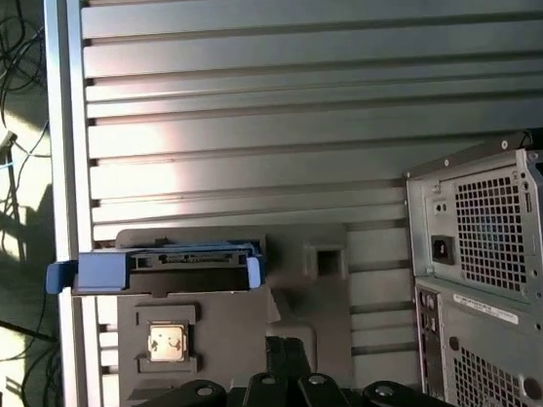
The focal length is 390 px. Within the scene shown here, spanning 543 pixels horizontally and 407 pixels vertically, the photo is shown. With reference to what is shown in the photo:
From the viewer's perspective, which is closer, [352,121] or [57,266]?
[57,266]

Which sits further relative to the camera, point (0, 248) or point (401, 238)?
point (0, 248)

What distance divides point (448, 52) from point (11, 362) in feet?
4.62

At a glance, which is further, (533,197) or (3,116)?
(3,116)

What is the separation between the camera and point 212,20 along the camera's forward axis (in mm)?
380

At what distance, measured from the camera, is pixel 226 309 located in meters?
0.36

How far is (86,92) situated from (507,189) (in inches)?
14.50

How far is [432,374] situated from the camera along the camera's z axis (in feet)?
1.12

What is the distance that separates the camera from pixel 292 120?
1.245 feet

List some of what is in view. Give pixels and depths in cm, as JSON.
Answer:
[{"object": "disk", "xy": [169, 260], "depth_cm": 21.4}, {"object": "small chip", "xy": [168, 343], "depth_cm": 34.2}, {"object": "grey fixture tray", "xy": [317, 299], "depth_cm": 36.6}]

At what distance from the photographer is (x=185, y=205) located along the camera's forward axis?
37.0 centimetres

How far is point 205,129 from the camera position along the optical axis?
0.38 meters

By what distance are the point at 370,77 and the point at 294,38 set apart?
0.09 meters

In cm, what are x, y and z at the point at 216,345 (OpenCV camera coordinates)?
(-5.1, 13.2, 35.6)

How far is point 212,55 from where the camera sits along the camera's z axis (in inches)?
14.91

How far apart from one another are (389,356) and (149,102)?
0.34 m

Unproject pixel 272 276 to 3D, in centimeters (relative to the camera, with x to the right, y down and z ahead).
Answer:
(0.1, 6.9, 36.5)

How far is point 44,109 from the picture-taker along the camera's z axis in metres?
1.20
